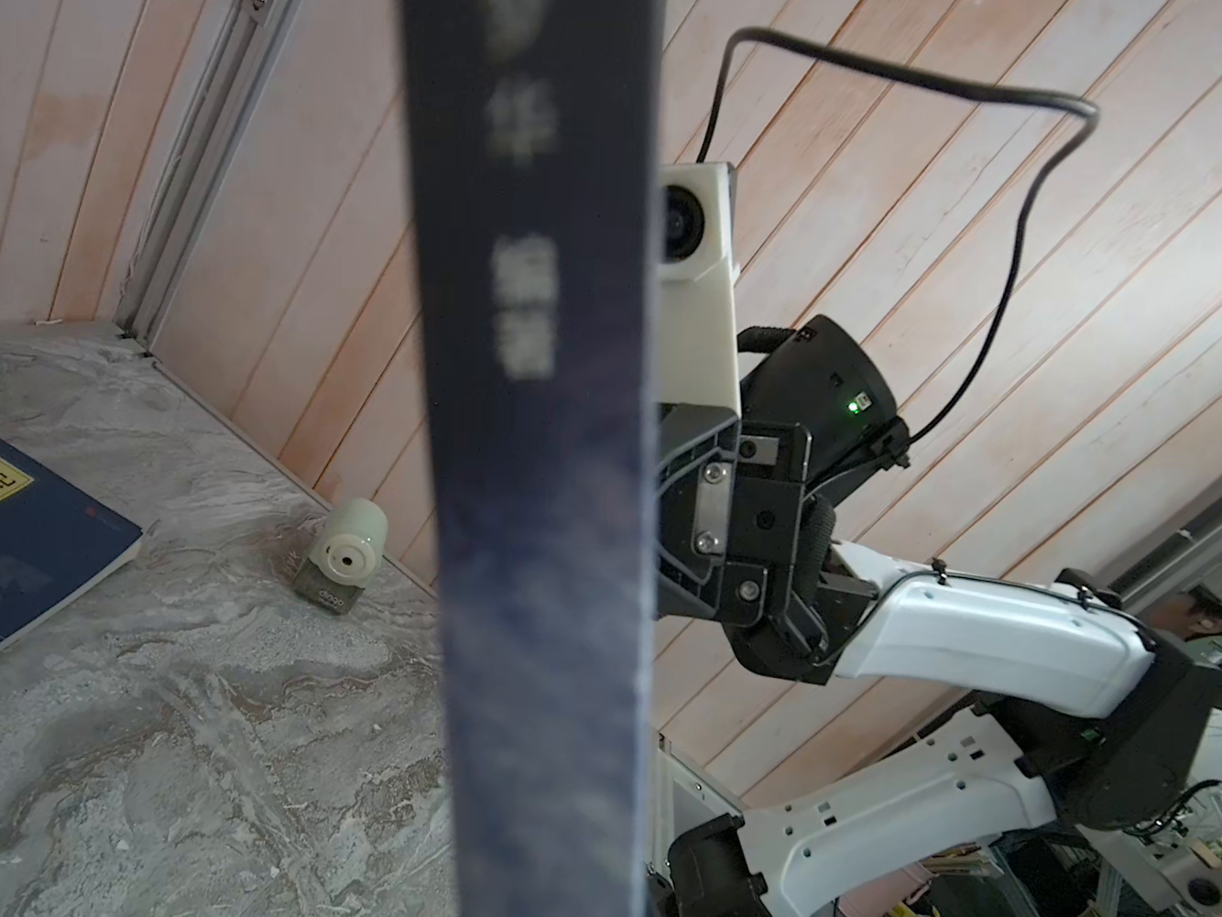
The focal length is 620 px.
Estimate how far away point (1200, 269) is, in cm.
56.0
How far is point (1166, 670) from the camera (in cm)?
34.7
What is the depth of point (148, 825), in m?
0.354
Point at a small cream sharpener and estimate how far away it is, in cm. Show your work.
Position in the image: (342, 568)
Endpoints: (315, 537), (379, 572)
Size in the image = √((379 - 315)² + (572 - 537)²) = 73 px
Physical size ≈ 6.0 cm
Distance from the camera = focal length · physical size / size in the image = 620 · 6.0 / 73 = 51.0 cm
